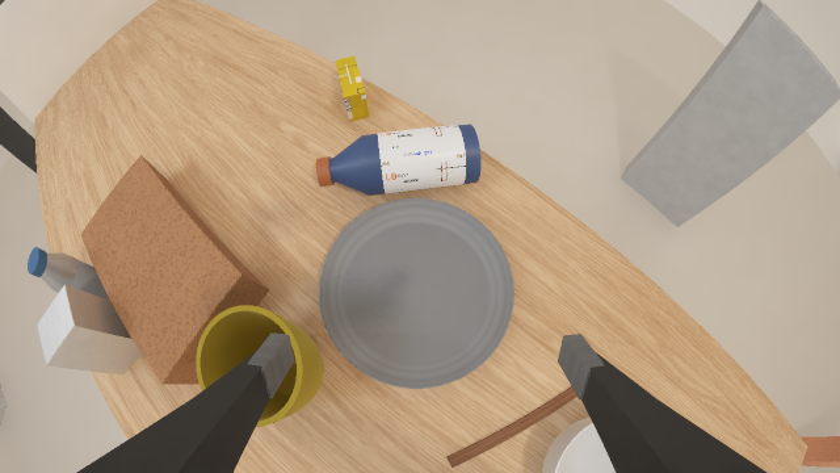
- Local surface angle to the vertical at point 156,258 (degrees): 90
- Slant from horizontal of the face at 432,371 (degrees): 30
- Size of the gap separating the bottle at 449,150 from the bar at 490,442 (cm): 22.8
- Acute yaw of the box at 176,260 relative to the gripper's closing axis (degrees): 36
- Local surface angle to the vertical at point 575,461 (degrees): 90
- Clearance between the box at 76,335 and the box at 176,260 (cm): 0.7
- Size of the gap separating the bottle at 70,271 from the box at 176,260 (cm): 1.3
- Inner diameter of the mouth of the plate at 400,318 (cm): 18.1
